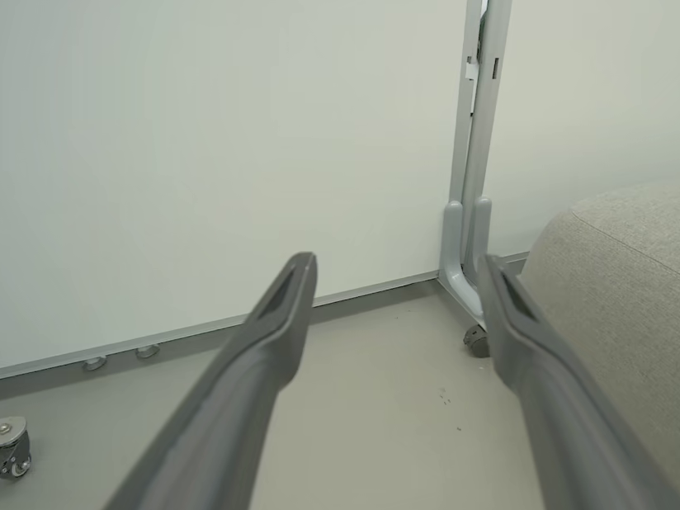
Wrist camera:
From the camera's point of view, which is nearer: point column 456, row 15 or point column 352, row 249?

point column 456, row 15

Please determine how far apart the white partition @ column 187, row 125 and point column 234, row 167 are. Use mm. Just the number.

86

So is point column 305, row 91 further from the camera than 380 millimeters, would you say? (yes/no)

Yes.

